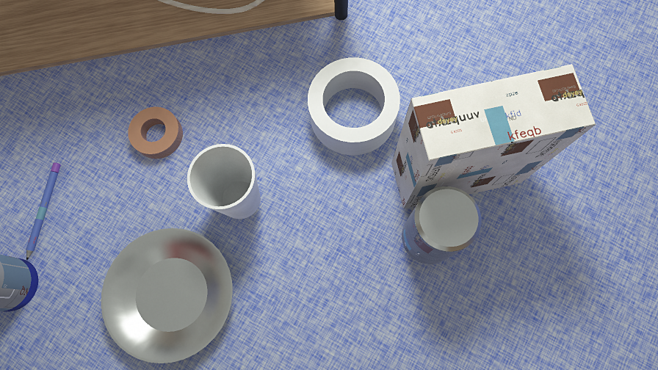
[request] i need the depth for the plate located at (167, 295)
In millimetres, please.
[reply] It's about 596 millimeters away.
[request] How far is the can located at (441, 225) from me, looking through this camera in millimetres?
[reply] Roughly 490 millimeters from the viewpoint.
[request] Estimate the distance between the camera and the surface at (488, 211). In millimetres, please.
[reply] It's roughly 616 millimeters from the lens.
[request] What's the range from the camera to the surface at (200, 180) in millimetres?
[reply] It's about 555 millimeters away.
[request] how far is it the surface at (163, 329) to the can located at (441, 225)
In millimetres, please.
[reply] Roughly 345 millimeters.
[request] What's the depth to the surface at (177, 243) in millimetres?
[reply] About 603 millimeters from the camera.
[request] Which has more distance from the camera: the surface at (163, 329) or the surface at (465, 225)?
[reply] It would be the surface at (163, 329).
